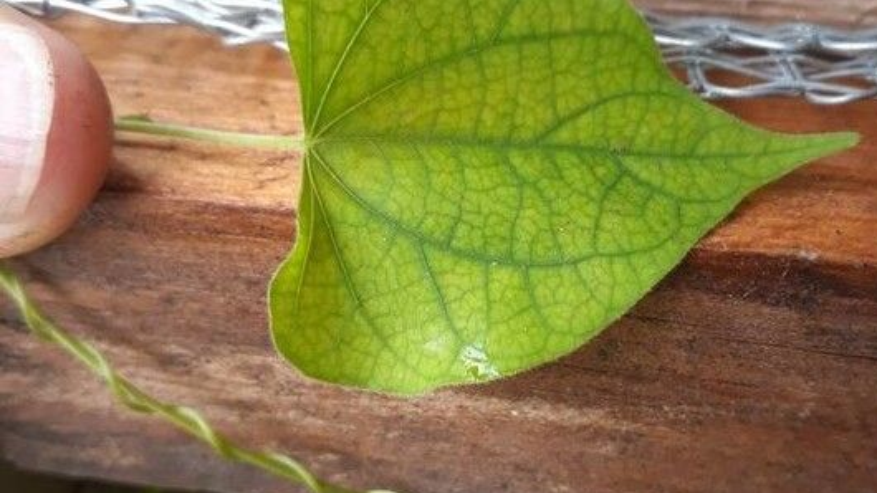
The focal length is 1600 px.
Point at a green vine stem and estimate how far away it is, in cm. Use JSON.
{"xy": [207, 134], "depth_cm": 14.0}
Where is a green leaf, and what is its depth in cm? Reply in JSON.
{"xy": [479, 133], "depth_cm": 13.3}
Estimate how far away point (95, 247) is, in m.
0.14
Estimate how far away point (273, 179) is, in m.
0.14
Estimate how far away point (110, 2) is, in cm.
15.1
